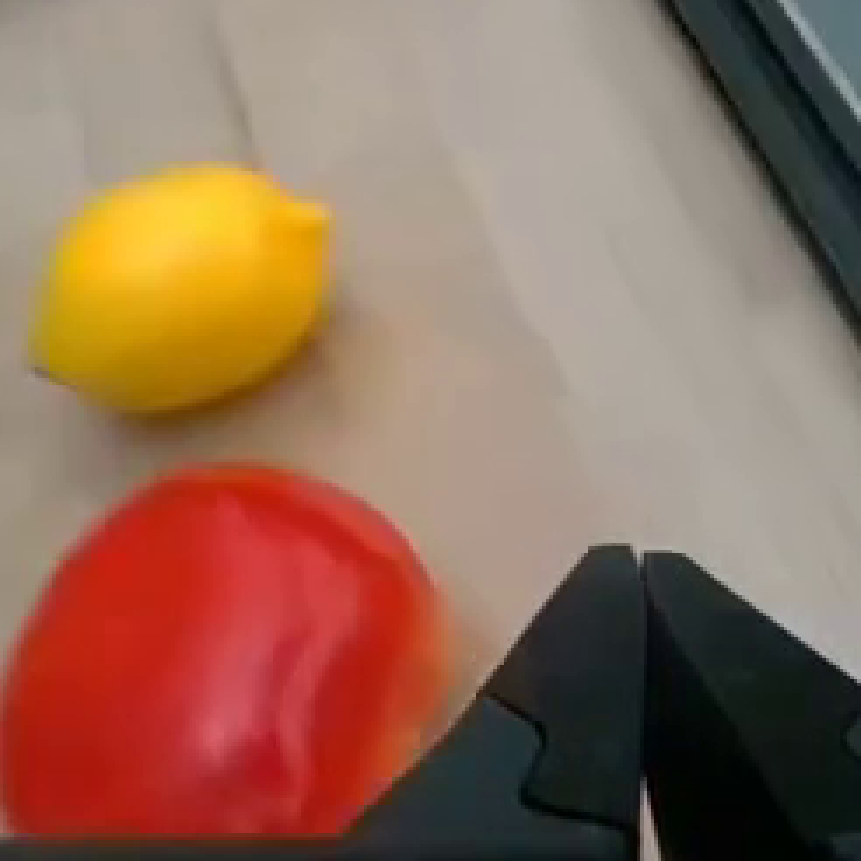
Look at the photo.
The picture puts the lemon seen at [176, 313] at a depth of 238 mm.
To grasp the lemon seen at [176, 313], the gripper must open about 56 mm.
